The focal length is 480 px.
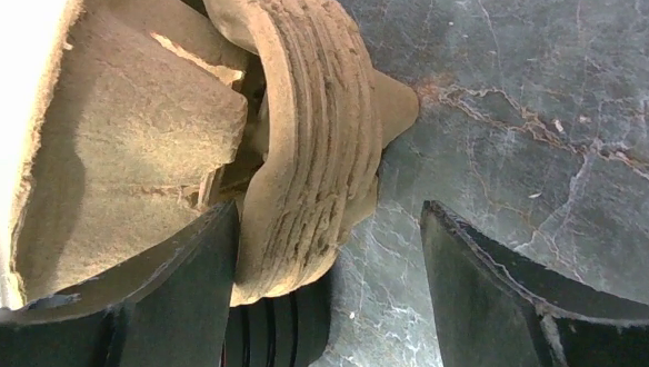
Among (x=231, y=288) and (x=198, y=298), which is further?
(x=231, y=288)

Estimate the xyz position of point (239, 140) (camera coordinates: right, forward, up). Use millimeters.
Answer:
(-23, 133, 12)

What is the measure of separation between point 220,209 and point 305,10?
59 millimetres

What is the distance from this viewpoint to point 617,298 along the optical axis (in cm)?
7.6

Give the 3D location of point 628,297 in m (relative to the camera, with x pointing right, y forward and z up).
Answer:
(0.079, 0.125, -0.030)

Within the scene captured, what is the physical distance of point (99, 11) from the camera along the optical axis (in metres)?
0.109

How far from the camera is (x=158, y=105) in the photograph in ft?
0.375

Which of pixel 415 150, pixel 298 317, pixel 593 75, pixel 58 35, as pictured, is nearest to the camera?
pixel 58 35

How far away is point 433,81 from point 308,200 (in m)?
0.072

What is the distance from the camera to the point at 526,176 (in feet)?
0.472

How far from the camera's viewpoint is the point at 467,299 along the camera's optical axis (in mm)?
99

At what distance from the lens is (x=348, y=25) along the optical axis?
13.4cm

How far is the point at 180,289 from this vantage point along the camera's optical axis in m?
0.094

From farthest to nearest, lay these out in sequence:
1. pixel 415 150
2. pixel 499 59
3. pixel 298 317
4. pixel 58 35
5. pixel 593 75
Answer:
1. pixel 298 317
2. pixel 415 150
3. pixel 499 59
4. pixel 593 75
5. pixel 58 35

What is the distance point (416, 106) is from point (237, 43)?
72mm

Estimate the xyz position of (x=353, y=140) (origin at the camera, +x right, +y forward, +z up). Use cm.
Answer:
(0.8, 13.0, 1.2)

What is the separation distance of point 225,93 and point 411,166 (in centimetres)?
8.2

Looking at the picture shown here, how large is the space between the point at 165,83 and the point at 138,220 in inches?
1.52

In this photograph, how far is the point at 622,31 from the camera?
119 mm

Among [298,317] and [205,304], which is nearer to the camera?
[205,304]

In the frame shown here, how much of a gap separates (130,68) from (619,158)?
124 millimetres

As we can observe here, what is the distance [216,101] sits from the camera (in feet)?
0.409

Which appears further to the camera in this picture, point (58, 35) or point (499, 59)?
point (499, 59)
